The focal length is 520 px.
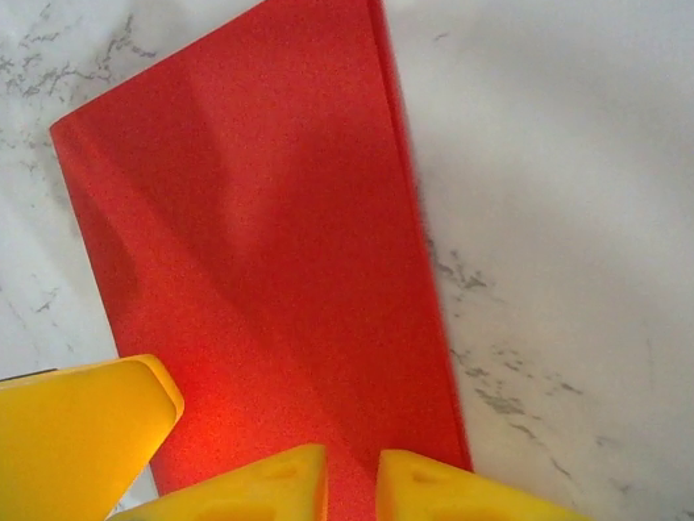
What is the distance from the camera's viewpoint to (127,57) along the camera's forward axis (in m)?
0.114

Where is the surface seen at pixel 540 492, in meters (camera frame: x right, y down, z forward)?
(0.029, 0.034, 0.075)

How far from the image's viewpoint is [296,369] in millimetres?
101

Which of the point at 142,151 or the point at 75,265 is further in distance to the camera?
the point at 75,265

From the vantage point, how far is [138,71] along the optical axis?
0.113 m

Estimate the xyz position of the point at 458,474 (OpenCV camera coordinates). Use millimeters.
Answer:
(17, 32, 77)

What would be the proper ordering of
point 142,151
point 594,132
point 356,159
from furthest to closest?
point 142,151 → point 356,159 → point 594,132

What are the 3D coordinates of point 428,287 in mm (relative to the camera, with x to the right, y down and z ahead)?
(13, 4, 79)

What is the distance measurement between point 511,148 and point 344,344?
44 mm

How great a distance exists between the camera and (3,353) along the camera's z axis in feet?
0.662

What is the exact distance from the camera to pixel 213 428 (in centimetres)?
12.3

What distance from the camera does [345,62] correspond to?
0.080 m

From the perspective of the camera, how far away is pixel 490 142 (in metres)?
0.070

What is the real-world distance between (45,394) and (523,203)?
0.262ft

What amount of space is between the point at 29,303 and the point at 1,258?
2.1 centimetres

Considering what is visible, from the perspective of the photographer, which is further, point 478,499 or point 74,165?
point 74,165

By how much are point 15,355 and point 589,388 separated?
203 millimetres

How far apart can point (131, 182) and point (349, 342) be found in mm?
68

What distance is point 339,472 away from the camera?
10.0cm

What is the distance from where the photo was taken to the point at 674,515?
64 mm

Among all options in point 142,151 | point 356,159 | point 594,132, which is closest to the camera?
point 594,132

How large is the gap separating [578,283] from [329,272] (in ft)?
0.134

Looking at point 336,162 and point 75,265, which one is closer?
point 336,162
